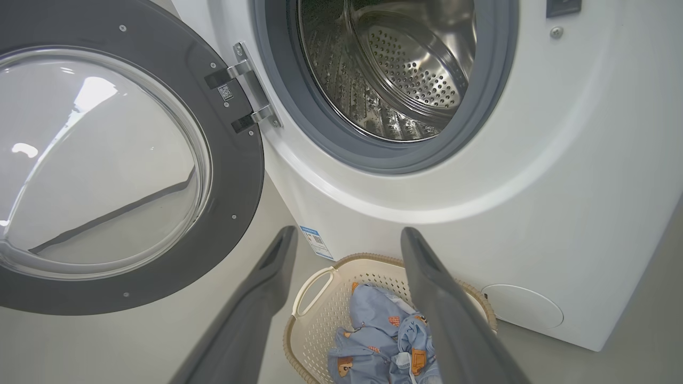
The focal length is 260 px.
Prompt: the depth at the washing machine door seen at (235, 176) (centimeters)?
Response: approximately 43.2cm

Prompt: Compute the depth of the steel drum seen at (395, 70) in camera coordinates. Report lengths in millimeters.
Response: approximately 567mm

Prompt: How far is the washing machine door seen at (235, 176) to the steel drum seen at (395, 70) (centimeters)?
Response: approximately 40.2cm

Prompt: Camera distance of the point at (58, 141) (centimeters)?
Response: approximately 32.7cm

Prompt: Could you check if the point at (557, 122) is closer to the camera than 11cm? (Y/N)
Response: N

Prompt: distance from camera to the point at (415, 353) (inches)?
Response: approximately 14.4in

